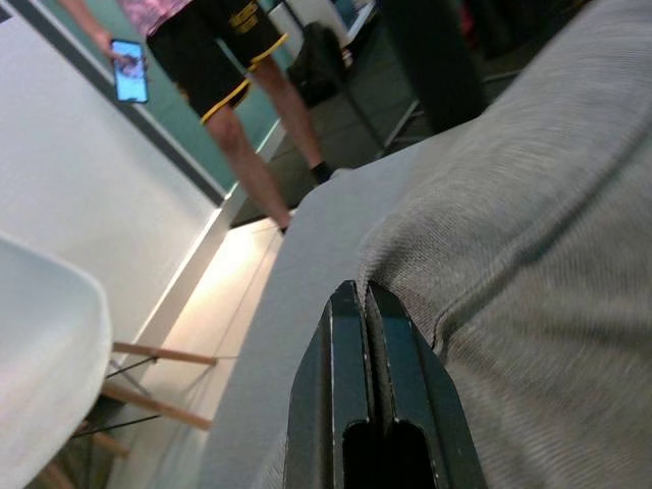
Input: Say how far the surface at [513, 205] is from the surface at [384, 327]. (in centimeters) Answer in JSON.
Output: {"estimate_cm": 5.4}
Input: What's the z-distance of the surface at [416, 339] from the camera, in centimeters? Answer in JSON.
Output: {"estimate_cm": 7.9}
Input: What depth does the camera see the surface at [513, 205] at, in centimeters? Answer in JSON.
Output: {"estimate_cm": 10.8}
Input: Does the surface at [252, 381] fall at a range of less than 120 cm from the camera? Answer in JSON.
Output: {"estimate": true}
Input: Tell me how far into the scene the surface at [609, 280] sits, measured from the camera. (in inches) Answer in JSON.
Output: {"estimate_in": 4.3}
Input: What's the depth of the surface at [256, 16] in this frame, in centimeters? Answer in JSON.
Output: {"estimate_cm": 108.0}
